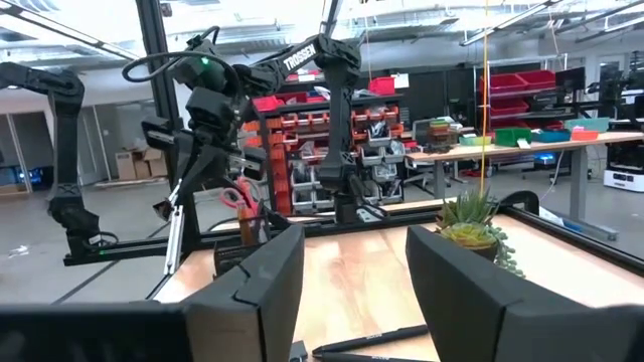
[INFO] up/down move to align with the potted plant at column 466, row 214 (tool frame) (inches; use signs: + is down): +6.6
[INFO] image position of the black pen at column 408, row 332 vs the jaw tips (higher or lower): lower
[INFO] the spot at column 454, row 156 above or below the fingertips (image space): above
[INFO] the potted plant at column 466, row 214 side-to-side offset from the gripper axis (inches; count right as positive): +8.3
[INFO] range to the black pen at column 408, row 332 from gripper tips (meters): 0.322
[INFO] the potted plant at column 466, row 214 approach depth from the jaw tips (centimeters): 36.0
